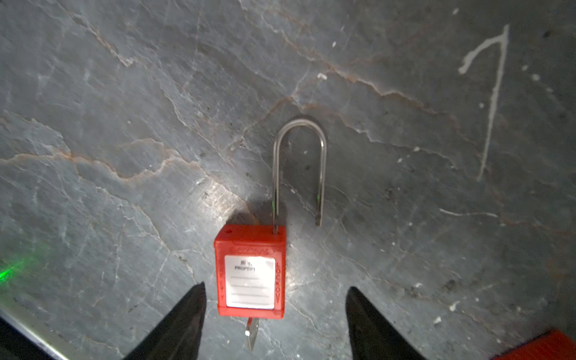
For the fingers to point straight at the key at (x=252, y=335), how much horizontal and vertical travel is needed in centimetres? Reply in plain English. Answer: To aim the arm at the key at (x=252, y=335), jog it 1.5cm left and 6.8cm down.
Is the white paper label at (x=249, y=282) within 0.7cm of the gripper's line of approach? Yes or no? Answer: no
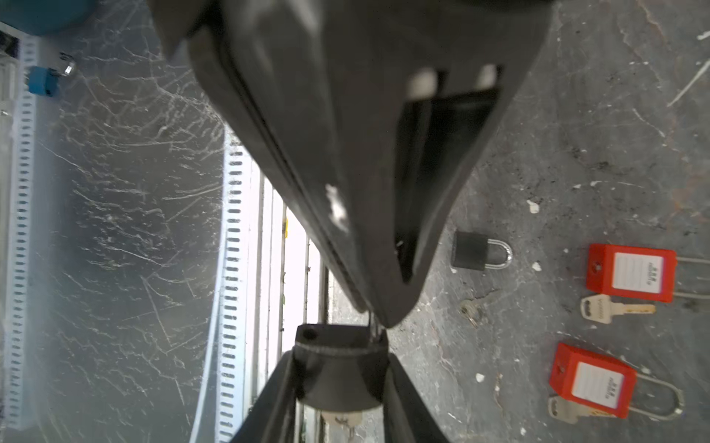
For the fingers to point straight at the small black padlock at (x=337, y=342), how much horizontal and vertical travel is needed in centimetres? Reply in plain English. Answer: To aim the arm at the small black padlock at (x=337, y=342), jog it 0.0cm right and 1.5cm up.
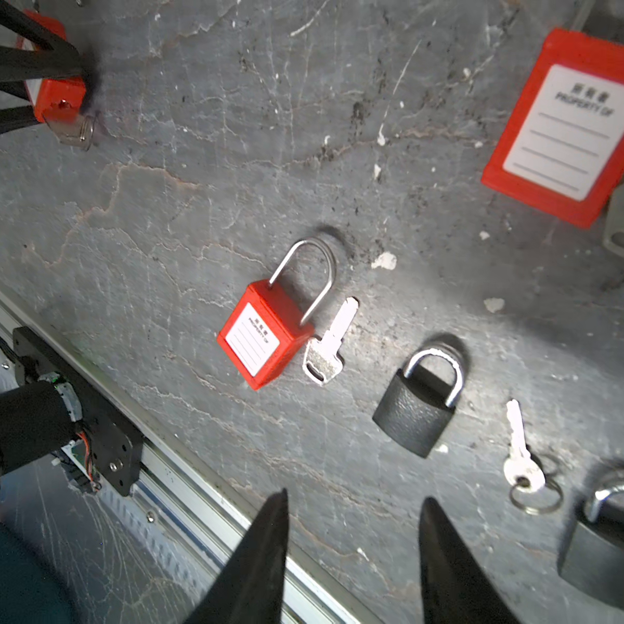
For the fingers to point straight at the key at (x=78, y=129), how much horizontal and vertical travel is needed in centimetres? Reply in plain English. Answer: To aim the arm at the key at (x=78, y=129), jog it 18.8cm left and 8.4cm up.
